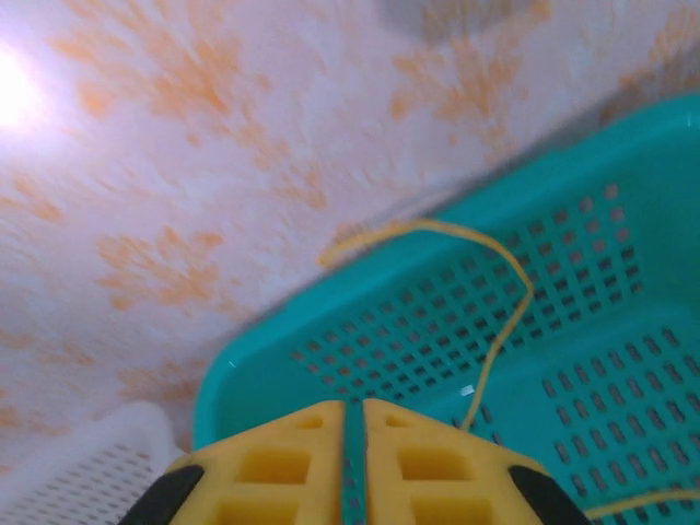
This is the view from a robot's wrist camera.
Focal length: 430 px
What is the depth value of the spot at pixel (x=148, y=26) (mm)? 110
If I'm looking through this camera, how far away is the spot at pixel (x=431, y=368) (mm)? 234
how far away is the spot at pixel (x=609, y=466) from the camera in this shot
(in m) 0.198
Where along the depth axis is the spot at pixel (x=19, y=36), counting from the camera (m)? 0.105
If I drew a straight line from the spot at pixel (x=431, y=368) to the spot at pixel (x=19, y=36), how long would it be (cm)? 21.3
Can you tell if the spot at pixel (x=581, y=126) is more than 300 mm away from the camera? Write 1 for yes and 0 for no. 0
